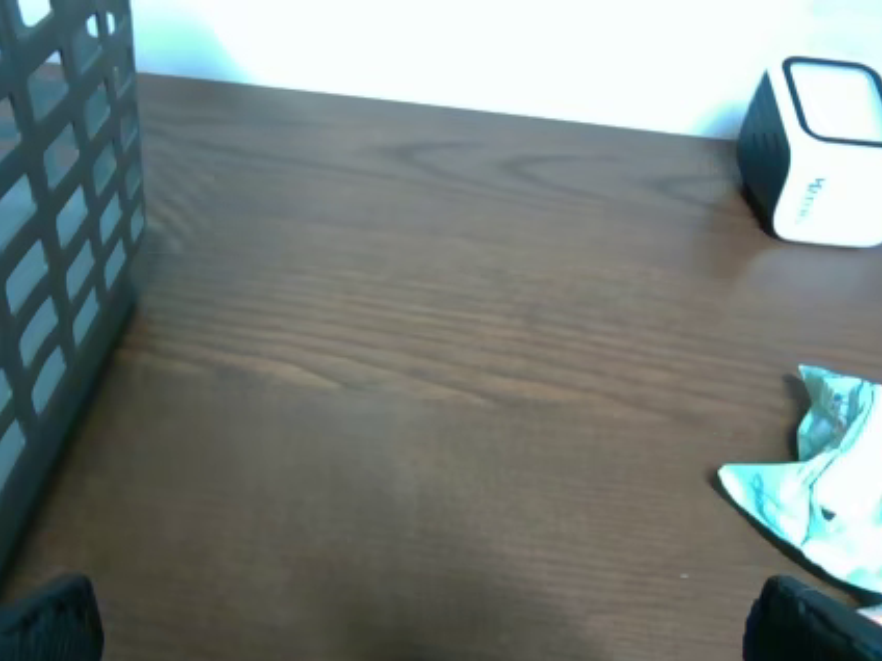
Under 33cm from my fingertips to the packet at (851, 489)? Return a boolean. True
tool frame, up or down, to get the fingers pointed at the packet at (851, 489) Down
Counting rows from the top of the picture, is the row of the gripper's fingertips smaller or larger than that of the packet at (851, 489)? Larger
